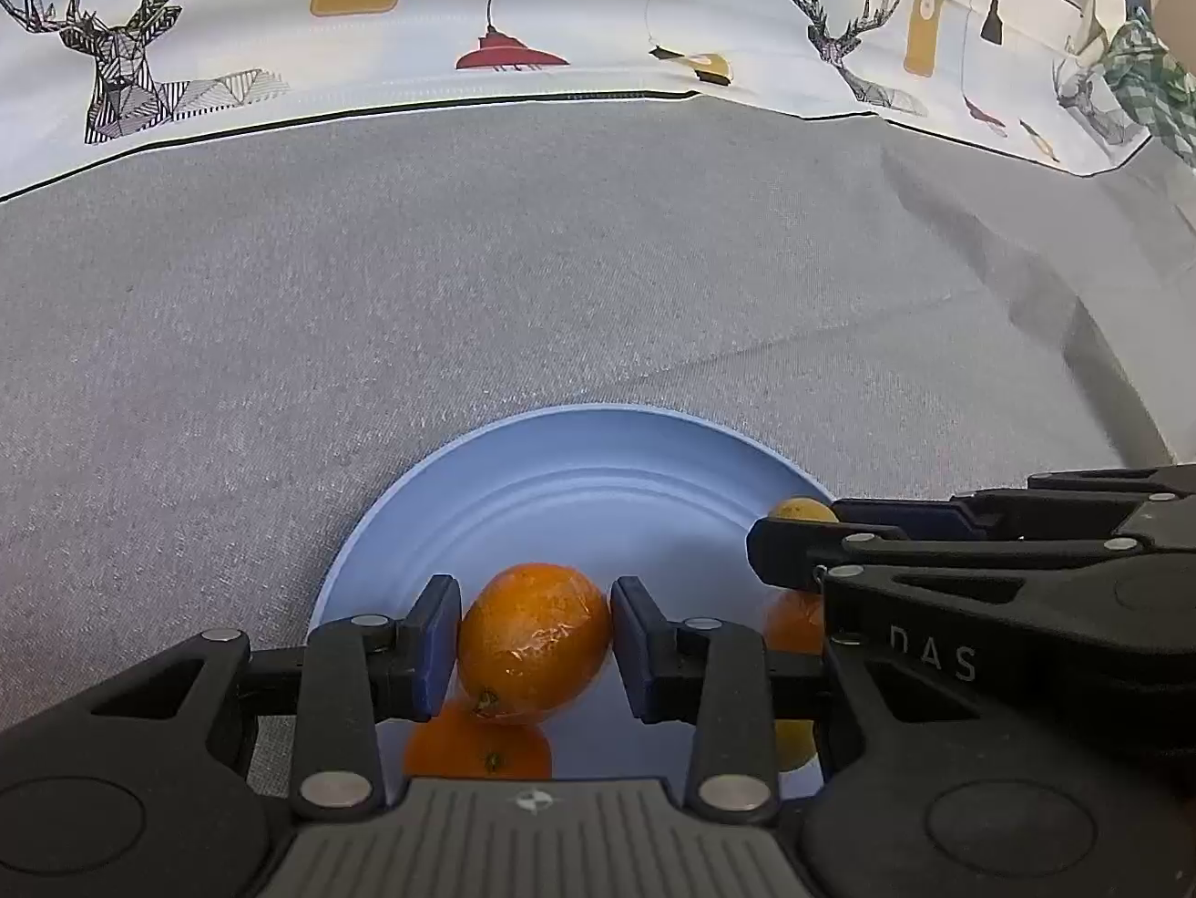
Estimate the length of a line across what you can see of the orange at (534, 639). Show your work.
Real size: about 3.5 cm
Edge pixels: (534, 563), (534, 719)
Size in pixels = 719 - 563 = 156 px
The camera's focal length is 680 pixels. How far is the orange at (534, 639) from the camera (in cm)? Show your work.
Distance = focal length * real size / size in pixels = 680 * 3.5 / 156 = 15.3 cm
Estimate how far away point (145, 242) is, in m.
0.262
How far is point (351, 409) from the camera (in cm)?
24.2
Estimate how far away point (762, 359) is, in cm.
30.1
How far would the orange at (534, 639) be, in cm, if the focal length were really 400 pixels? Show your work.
Distance = focal length * real size / size in pixels = 400 * 3.5 / 156 = 9.0 cm
